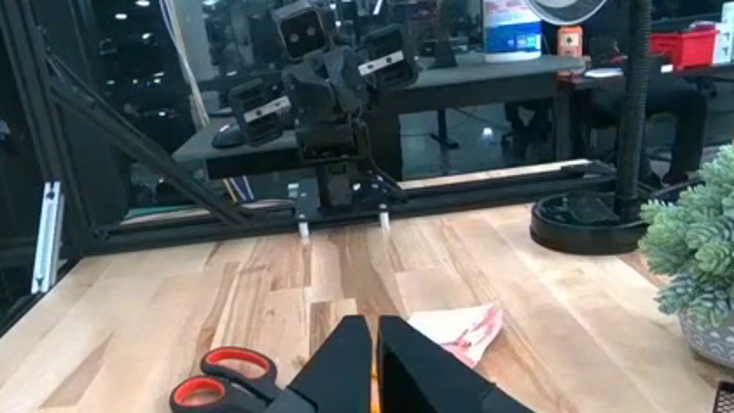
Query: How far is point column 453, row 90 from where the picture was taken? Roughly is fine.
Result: 43 inches
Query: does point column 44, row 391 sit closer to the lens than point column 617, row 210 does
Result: Yes
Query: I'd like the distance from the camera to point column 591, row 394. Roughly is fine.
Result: 15 inches
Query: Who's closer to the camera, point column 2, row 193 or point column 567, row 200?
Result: Point column 567, row 200
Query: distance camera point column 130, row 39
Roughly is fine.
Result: 121 inches
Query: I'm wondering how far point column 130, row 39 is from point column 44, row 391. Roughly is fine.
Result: 119 inches
